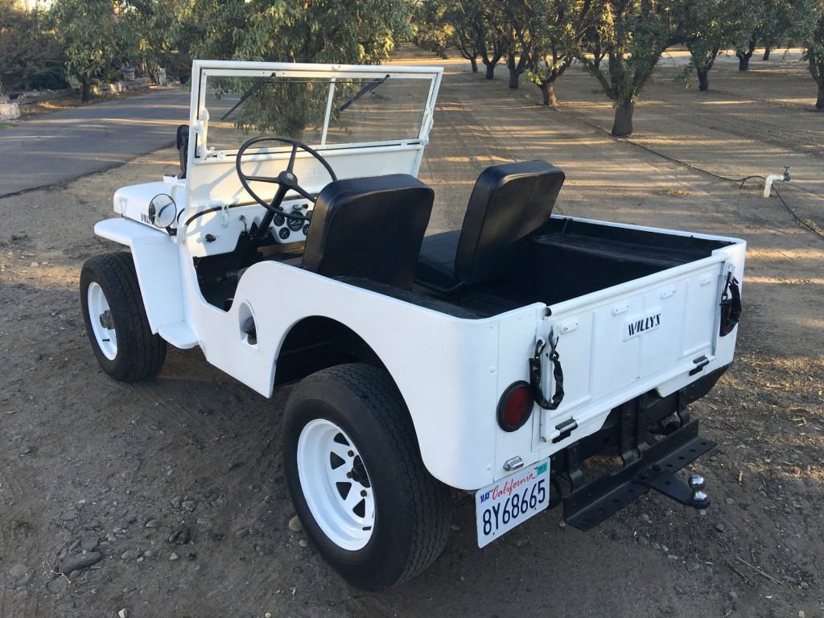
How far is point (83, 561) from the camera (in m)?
2.742
